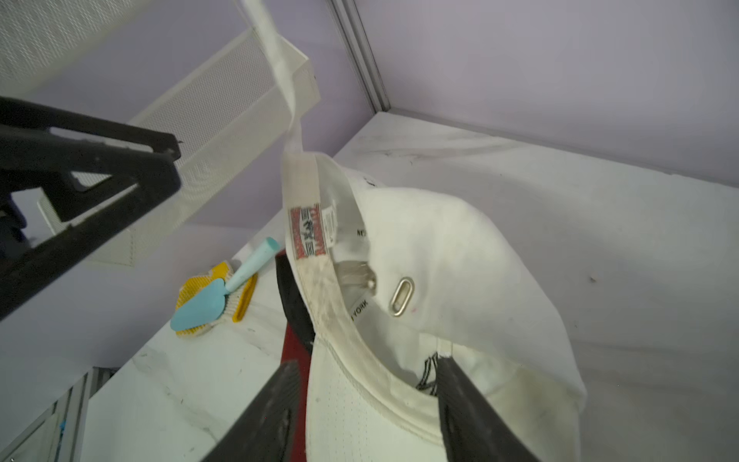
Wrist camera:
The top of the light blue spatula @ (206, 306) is 3.8 centimeters above the table.
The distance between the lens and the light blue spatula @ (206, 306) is 40.6 centimeters.
